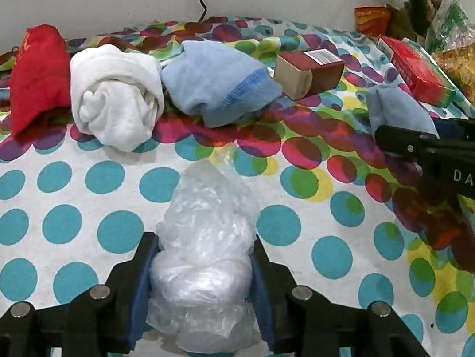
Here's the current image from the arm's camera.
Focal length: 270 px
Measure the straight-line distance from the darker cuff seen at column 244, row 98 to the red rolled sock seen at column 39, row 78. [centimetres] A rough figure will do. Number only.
14

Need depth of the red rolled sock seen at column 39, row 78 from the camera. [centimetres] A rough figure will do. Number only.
16

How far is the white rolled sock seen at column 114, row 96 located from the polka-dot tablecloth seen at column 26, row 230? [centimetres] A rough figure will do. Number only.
9

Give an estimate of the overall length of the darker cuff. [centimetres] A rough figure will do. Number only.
5

